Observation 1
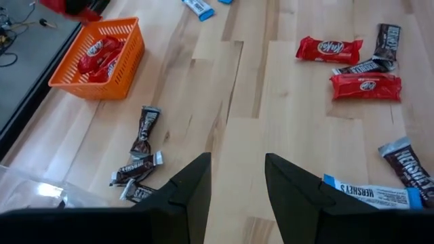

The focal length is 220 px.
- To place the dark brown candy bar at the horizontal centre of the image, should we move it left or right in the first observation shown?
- Left.
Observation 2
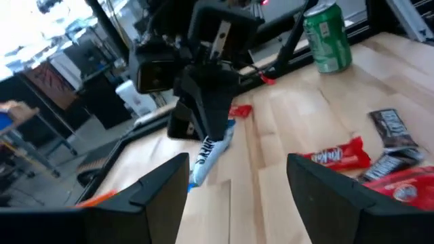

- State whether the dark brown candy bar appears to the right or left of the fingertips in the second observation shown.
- Right.
